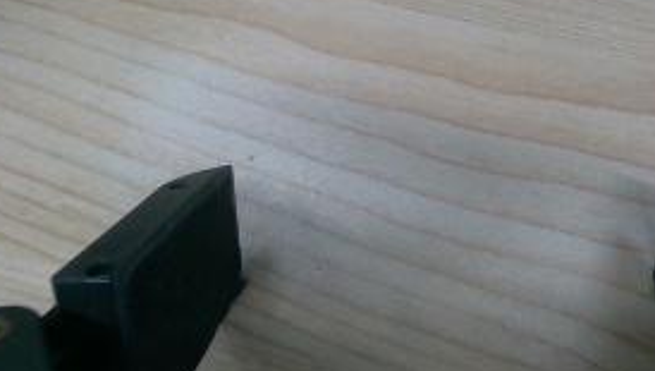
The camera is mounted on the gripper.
Q: How far does the camera sit from the spot at (649, 104)? Give it in mm. No need to be exact. Tell me briefly.
A: 109 mm, roughly.
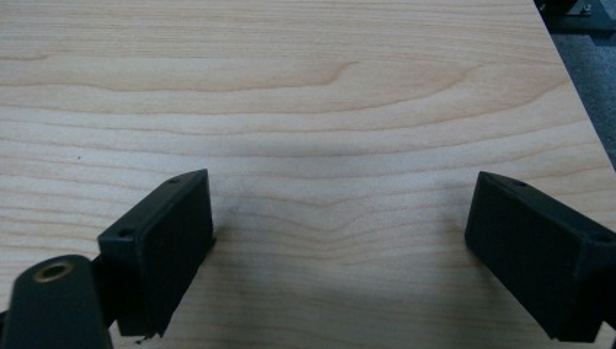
Q: How far does the camera sit from the spot at (391, 330)? Give it in mm. No need to be exact. Tell me briefly.
A: 88 mm, roughly.
